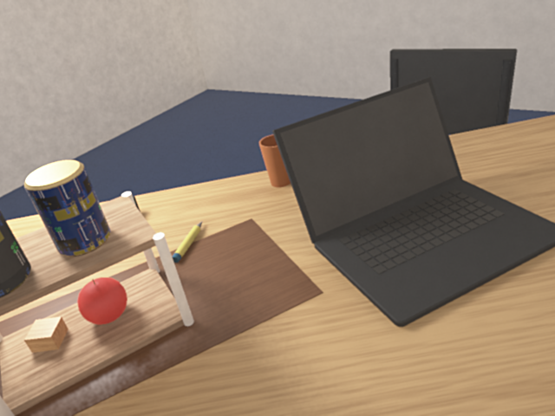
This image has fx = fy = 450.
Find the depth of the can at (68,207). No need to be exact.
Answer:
55 cm
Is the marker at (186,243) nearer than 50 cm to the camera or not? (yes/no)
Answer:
no
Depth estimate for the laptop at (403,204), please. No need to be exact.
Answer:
85 cm
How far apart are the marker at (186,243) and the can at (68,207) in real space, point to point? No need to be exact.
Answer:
32 cm
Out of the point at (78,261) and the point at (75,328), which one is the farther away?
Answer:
the point at (75,328)
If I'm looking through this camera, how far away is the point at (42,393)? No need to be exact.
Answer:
59 cm
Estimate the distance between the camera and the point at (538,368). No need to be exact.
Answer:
54 cm
